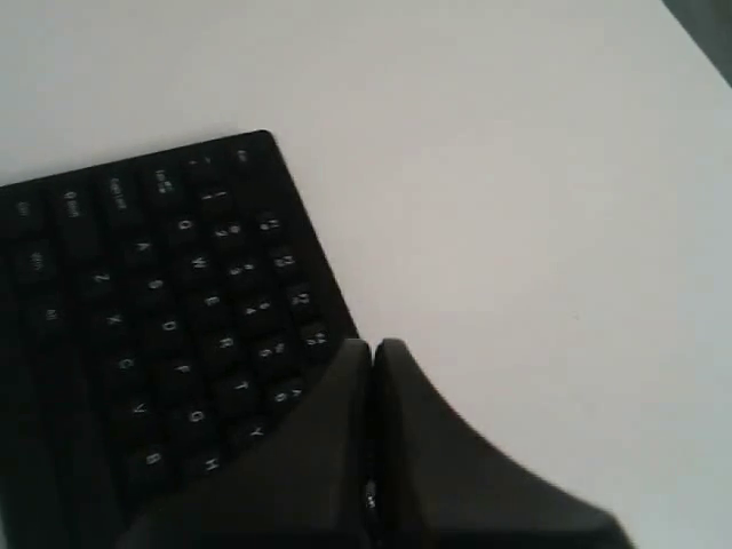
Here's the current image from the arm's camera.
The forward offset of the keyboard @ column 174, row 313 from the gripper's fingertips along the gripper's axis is 11.1 centimetres.
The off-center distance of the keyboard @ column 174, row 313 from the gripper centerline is 7.9 centimetres left.
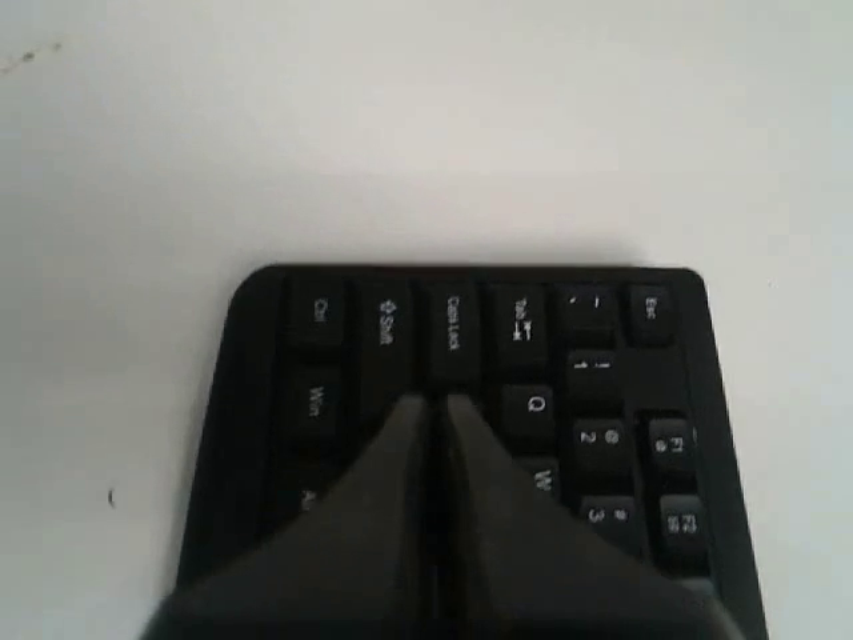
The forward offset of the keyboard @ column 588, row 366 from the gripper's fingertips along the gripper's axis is 6.2 centimetres.
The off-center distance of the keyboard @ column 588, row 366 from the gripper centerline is 4.4 centimetres right.
